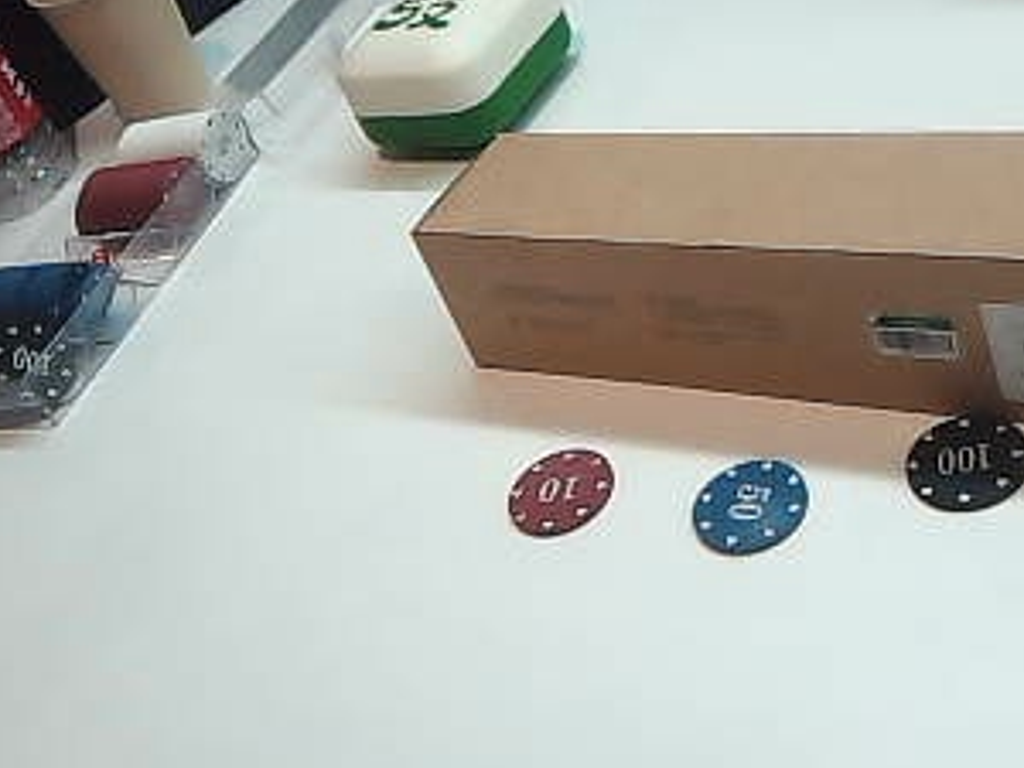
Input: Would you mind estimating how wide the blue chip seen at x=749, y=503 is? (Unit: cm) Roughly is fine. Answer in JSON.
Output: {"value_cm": 4}
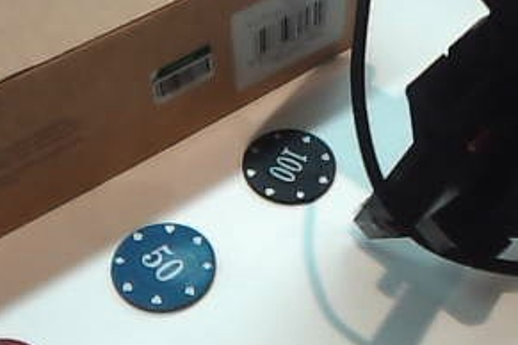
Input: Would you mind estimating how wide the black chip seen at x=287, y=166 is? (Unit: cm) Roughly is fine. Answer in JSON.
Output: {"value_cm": 4}
